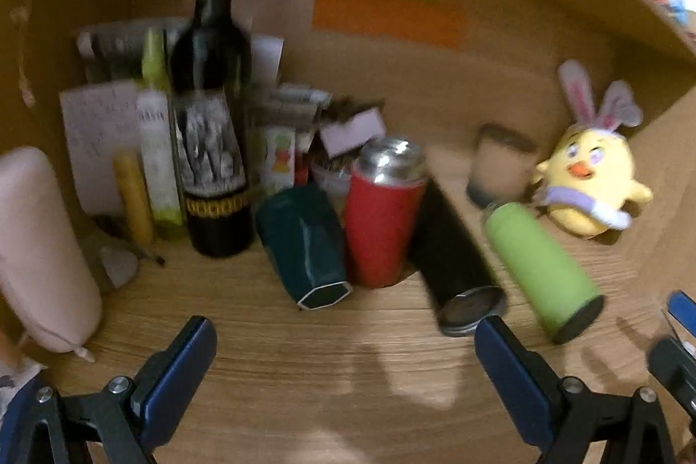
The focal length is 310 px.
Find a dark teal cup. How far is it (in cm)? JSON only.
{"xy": [299, 230], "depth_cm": 24.0}
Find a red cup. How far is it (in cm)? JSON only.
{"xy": [386, 190], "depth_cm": 22.2}
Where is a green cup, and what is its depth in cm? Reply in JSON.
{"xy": [567, 301], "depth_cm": 21.3}
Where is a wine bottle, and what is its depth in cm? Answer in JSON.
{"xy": [209, 64], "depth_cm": 19.1}
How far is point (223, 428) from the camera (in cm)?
15.8
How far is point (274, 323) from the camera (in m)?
0.237
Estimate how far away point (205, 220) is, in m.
0.260
